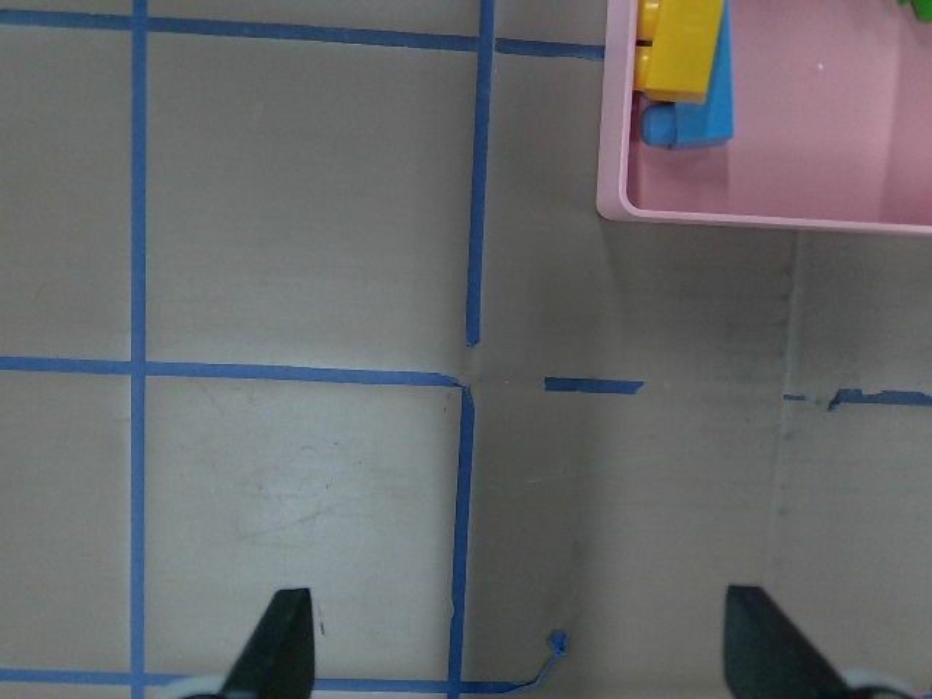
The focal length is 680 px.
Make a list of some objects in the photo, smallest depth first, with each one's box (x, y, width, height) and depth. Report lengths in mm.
1. yellow toy block: [635, 0, 89, 103], 427 mm
2. blue toy block: [641, 1, 93, 149], 461 mm
3. pink plastic bin: [597, 0, 335, 234], 490 mm

